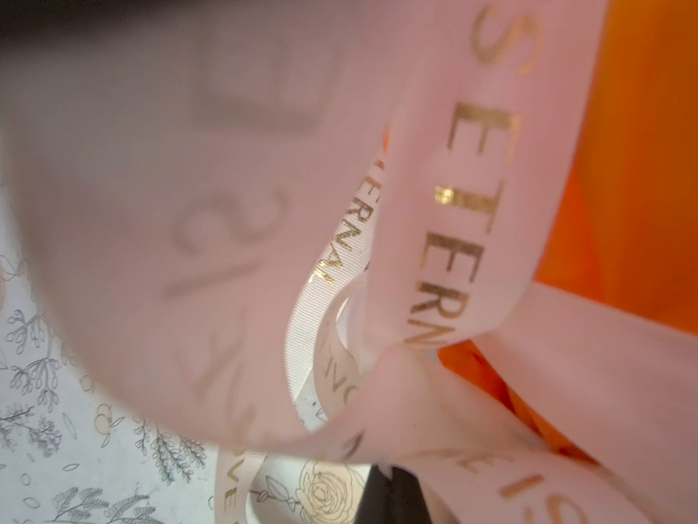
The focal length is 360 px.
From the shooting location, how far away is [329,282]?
5.67 inches

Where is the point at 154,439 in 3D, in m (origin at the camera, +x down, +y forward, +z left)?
(0.076, 0.175, 0.087)

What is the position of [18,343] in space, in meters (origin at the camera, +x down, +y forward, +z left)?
(0.041, 0.211, 0.171)

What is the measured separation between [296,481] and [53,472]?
5.43 inches

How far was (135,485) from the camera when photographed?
0.178 meters

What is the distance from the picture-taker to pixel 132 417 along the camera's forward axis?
0.172 metres

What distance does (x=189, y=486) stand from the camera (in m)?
0.166

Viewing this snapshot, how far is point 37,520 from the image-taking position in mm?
201

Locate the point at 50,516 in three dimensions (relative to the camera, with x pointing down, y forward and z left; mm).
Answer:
(120, 198, 148)

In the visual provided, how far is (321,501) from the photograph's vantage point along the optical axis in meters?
0.142

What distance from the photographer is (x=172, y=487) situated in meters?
0.170

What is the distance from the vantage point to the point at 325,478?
0.465 ft

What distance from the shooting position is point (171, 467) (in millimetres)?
171

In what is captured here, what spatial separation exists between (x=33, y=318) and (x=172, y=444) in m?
0.103
